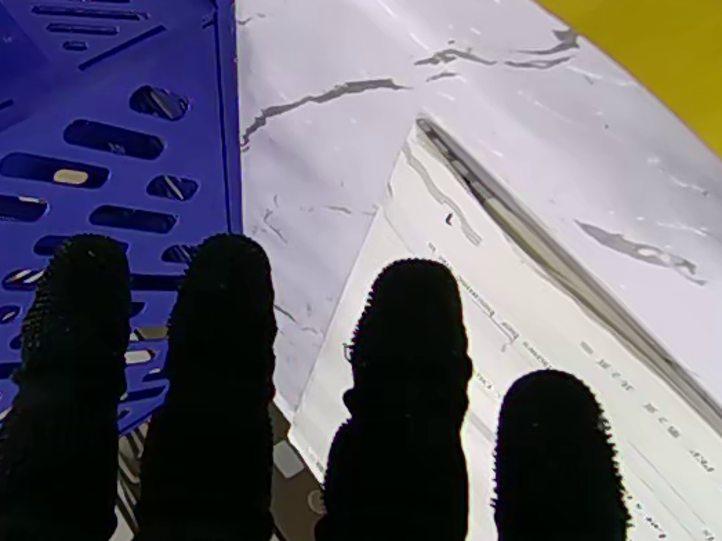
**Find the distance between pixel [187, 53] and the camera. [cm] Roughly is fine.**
About 24 centimetres.

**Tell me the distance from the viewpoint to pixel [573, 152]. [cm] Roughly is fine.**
About 17 centimetres.

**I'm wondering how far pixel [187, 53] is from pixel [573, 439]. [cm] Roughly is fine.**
About 17 centimetres.

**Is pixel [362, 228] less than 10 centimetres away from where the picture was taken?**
No.

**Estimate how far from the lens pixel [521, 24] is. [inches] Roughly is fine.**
About 6 inches.

